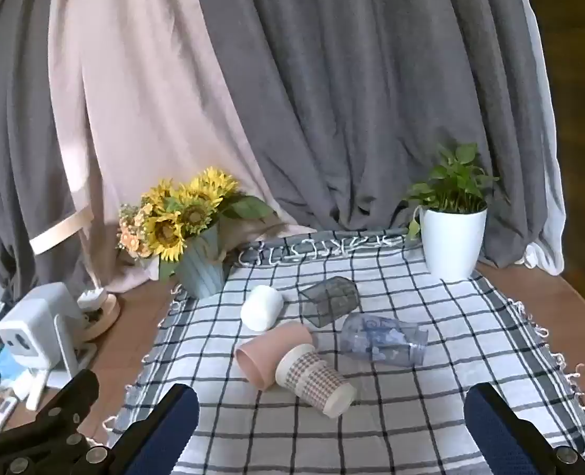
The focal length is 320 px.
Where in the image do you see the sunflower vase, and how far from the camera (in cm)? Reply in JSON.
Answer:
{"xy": [203, 268], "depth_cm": 68.6}

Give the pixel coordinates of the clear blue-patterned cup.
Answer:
(384, 339)

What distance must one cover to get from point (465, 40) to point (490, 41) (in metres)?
0.07

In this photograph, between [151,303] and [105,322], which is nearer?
[105,322]

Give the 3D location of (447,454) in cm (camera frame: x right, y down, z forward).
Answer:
(17.5, 24.6, 27.8)

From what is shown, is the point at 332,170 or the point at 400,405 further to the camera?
the point at 332,170

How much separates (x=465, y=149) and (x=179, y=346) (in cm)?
67.9

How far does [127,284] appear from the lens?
859 millimetres

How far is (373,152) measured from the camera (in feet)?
2.14

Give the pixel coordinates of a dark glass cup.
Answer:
(329,301)

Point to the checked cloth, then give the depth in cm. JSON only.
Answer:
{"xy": [326, 457], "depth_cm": 31.5}

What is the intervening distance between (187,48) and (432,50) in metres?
0.52

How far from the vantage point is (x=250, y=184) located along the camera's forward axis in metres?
0.77

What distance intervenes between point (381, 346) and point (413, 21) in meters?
0.63

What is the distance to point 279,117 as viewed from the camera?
65.7cm

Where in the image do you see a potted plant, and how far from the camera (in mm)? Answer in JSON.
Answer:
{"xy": [452, 240], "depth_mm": 560}

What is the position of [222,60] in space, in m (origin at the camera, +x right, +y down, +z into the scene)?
(-0.172, -0.420, 0.668)

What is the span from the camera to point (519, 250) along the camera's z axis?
1.897ft

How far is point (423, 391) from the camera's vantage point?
37.6 centimetres

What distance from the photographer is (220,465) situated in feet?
1.07

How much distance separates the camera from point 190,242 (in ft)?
2.09

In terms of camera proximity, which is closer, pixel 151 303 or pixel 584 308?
pixel 584 308

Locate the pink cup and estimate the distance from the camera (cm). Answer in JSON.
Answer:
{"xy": [268, 352], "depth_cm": 42.6}
